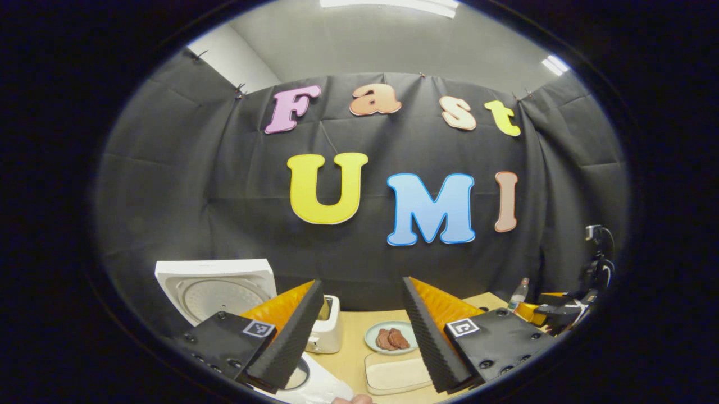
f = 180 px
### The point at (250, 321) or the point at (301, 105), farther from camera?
the point at (301, 105)

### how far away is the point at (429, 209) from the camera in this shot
26.5 in

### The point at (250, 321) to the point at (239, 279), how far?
10.6 in

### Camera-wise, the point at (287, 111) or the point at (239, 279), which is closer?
the point at (239, 279)

